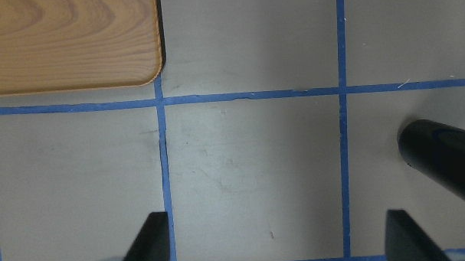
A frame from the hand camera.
- In the direction the gripper is pointing, how far off is the tray at (79, 17)? (in centimetres)
- 30.5 cm.
- How far do I shift left or right to line up with the tray at (79, 17)? (in centimetres)
- Left: 22.7 cm.
- Which way in the onboard image, up or down, gets the tool pointing at the tray at (79, 17)?
- Up.
